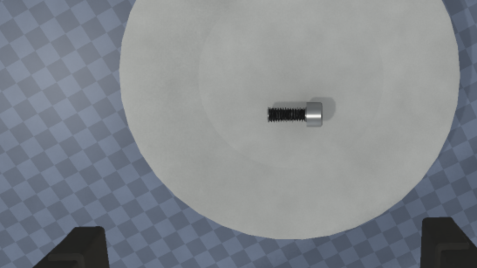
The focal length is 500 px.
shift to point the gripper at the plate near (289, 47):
Right: 0 cm, up: 2 cm.
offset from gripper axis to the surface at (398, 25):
Right: 8 cm, up: 4 cm.
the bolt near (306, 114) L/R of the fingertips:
Right.
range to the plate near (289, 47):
37 cm.
